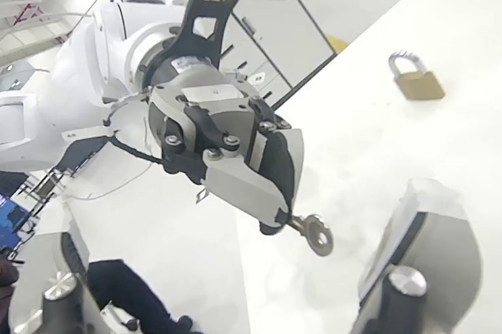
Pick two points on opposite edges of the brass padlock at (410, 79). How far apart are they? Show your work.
Real span ≈ 3.4 cm
Edges: (399, 88), (427, 68)
Span in pixels = √((427 − 399)² + (88 − 68)²) = 34 px
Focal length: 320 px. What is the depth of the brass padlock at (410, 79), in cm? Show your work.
Depth = focal length × real span / span in pixels = 320 × 3.4 / 34 = 32.0 cm
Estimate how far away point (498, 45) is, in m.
0.305
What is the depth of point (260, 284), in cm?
35.2
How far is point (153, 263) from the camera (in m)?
2.274
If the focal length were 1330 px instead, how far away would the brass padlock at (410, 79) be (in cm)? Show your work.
Depth = focal length × real span / span in pixels = 1330 × 3.4 / 34 = 133.0 cm
